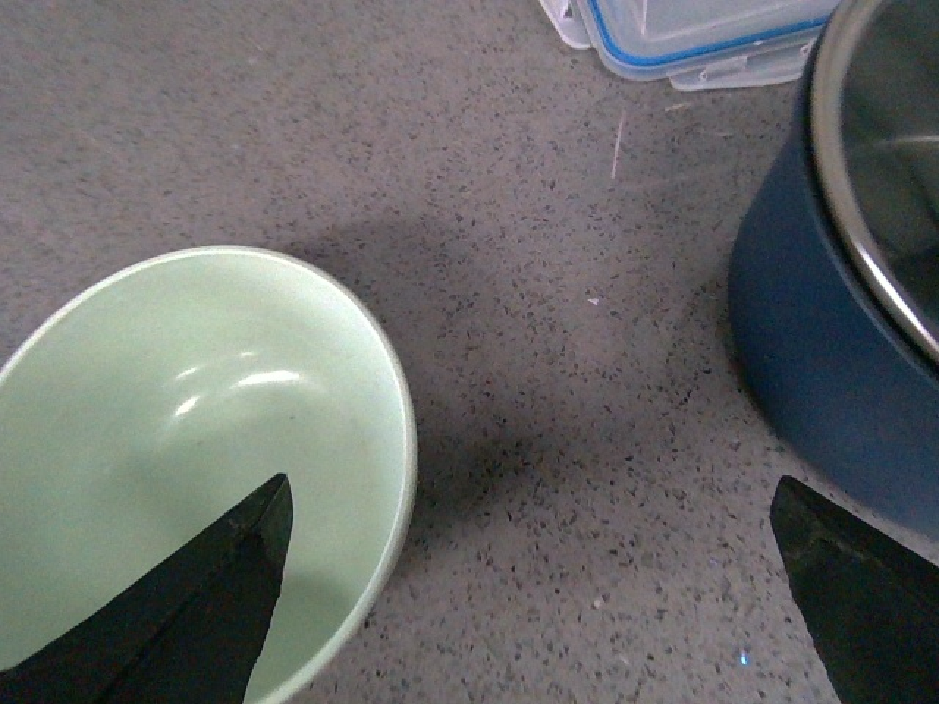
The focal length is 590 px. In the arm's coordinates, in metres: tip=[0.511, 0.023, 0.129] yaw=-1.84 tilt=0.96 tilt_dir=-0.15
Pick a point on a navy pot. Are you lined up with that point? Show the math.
Navy pot: pixel (837, 368)
Going straight down, the gripper lands at: (540, 547)
Gap right in the picture ≈ 0.072 m
Gap up in the picture ≈ 0.033 m
Picture right, in the arm's axes = (cos(yaw), sin(yaw)) = (cos(-1.84), sin(-1.84)) = (-0.266, -0.964)
Picture up, in the arm's axes = (-sin(yaw), cos(yaw)) = (0.964, -0.266)
Move = gap right * picture right + gap up * picture up = 0.072 * (-0.266, -0.964) + 0.033 * (0.964, -0.266) = (0.013, -0.078) m
New position = tip + move = (0.511, 0.023) + (0.013, -0.078) = (0.524, -0.055) m
Distance to move = sqrt(0.013^2 + (-0.078)^2) = 0.079 m
Lined up (within 0.02 m)? 0.079 >= 0.02, so no
